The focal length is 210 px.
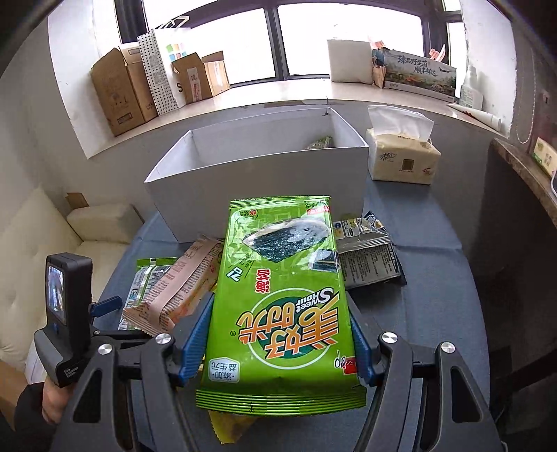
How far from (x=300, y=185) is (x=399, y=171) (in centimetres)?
22.3

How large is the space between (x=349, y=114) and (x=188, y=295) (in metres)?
0.455

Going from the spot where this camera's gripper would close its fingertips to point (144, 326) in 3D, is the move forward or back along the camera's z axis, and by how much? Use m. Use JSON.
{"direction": "forward", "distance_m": 0.031}

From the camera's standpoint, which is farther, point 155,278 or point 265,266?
point 155,278

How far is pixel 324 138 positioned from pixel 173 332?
0.406 metres

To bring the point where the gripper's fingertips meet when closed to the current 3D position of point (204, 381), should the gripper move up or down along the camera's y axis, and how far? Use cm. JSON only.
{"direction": "down", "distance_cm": 2.6}

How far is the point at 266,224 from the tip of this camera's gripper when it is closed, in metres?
0.048

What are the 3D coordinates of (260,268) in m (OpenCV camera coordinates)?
(-0.007, 0.015, 0.115)

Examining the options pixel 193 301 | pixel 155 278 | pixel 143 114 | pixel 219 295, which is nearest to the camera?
pixel 219 295

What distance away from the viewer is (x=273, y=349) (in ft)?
0.273

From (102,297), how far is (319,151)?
40.0 cm

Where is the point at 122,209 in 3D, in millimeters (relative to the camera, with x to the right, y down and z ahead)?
(-619, -128, 701)

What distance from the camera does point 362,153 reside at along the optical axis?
0.213 metres

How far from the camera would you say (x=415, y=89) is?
47.7cm

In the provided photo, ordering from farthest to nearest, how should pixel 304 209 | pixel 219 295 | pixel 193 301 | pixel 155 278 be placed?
pixel 155 278
pixel 193 301
pixel 304 209
pixel 219 295

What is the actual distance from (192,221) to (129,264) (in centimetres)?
15.5

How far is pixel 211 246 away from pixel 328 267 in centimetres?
18.5

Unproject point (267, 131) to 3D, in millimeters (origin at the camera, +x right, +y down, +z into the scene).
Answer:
(-15, -213, 380)

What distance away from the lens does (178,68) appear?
1.849 feet

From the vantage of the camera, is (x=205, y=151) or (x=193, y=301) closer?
(x=193, y=301)

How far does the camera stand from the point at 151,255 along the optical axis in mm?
314

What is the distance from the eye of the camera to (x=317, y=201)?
14.8 cm

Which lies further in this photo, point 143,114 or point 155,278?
point 143,114

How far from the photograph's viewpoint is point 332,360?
7.6 centimetres

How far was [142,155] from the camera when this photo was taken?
0.552 m

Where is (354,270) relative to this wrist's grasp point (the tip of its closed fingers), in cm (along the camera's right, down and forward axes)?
(8.4, -0.5, 8.6)

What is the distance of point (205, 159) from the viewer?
0.420m
